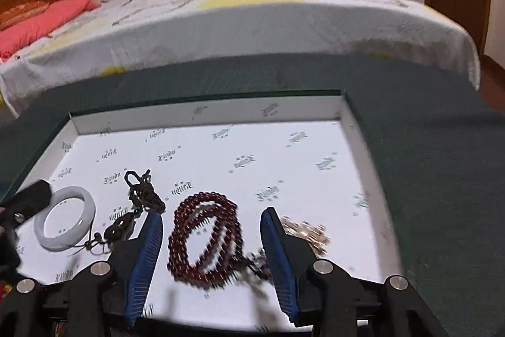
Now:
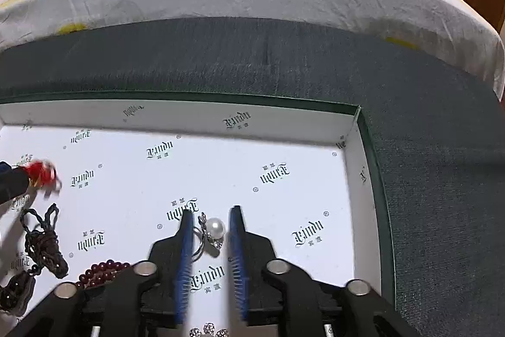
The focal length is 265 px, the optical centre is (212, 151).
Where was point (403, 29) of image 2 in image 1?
[382, 45]
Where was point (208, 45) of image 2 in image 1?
[236, 75]
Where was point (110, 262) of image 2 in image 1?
[201, 193]
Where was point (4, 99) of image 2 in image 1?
[84, 111]
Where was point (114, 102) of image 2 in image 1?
[186, 105]
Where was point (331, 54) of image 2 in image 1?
[327, 72]
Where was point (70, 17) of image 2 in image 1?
[111, 61]
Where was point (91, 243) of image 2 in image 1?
[182, 189]
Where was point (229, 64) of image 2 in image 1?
[254, 86]
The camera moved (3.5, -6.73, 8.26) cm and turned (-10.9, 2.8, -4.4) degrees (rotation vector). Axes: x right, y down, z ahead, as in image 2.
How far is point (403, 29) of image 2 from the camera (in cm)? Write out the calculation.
Same point in image 1: (382, 45)
Lens distortion: too large to triangulate
Depth by eye ≈ 28.8 cm
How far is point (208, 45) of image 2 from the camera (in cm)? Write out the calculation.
Same point in image 1: (236, 75)
Lens distortion: too large to triangulate
Depth by eye ≈ 29.3 cm
